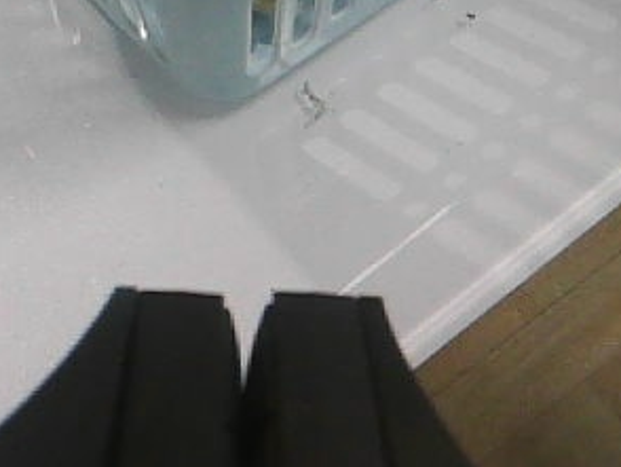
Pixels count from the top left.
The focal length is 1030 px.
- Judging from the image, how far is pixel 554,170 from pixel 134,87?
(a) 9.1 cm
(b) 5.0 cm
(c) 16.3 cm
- (c) 16.3 cm
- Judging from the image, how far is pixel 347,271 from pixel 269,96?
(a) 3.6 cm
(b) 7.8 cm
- (b) 7.8 cm
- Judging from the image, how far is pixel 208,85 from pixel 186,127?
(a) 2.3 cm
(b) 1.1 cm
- (a) 2.3 cm
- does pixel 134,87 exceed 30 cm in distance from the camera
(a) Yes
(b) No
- (a) Yes
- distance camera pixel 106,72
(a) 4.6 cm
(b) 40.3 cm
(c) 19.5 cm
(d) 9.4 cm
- (b) 40.3 cm
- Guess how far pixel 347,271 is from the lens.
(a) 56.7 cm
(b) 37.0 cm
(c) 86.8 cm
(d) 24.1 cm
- (b) 37.0 cm
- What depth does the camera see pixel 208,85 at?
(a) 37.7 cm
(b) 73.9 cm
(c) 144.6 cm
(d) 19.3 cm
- (a) 37.7 cm
